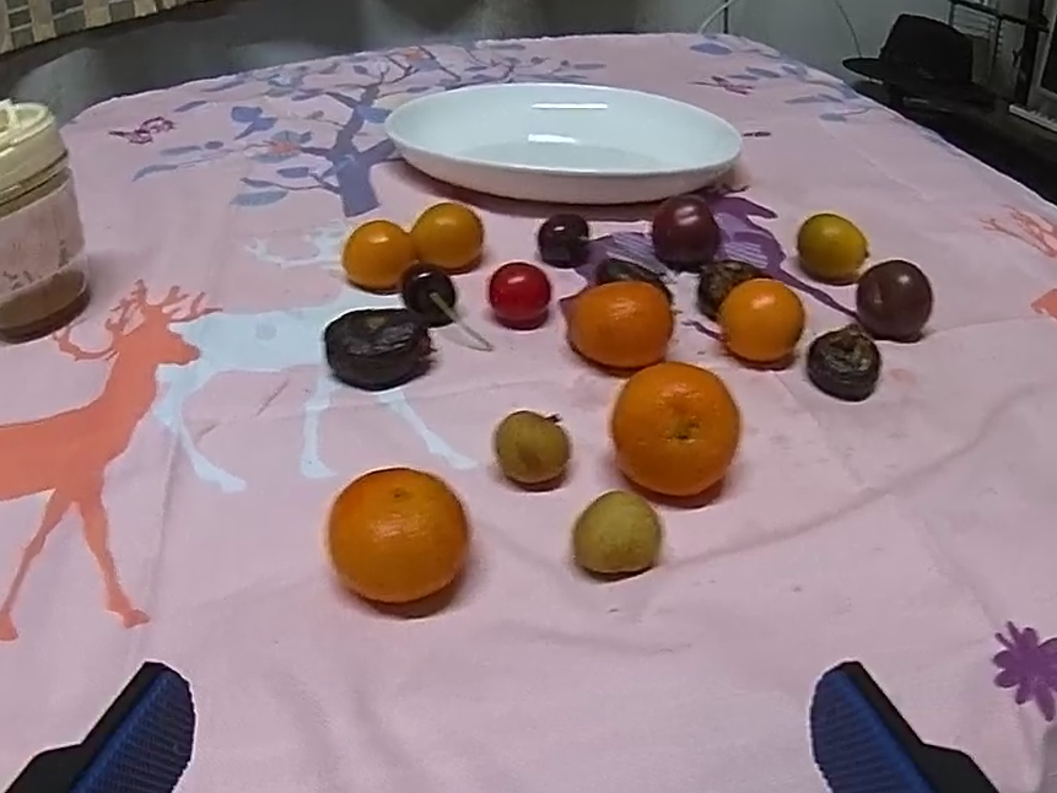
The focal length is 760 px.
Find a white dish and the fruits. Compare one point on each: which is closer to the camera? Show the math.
White dish: at (566, 143), depth ≈ 54.3 cm
Fruits: at (621, 324), depth ≈ 29.6 cm
Depths: 29.6 < 54.3
Answer: fruits
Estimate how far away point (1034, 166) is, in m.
0.957
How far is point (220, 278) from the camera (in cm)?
38.5
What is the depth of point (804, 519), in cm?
24.0
